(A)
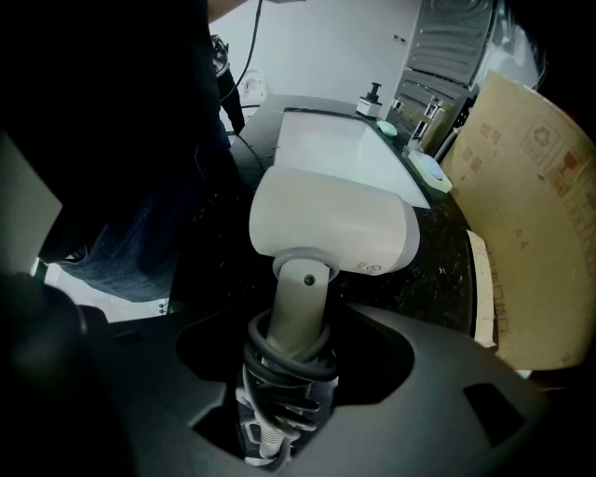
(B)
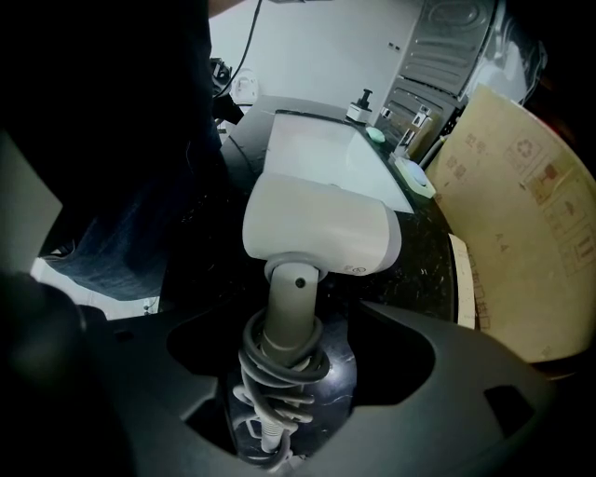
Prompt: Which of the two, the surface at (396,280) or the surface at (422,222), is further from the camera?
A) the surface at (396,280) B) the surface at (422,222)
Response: B

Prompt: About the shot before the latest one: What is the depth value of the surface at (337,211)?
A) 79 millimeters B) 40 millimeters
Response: A

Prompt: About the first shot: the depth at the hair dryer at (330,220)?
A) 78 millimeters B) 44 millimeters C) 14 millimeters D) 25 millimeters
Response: A

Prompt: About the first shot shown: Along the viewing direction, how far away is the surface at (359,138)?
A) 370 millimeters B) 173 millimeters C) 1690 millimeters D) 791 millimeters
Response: A

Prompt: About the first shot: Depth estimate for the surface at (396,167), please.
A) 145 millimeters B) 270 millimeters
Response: B

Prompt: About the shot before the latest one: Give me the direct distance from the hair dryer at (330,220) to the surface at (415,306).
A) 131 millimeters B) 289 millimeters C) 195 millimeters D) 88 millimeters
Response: A

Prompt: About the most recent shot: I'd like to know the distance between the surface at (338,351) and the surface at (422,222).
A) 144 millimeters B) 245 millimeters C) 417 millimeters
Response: B

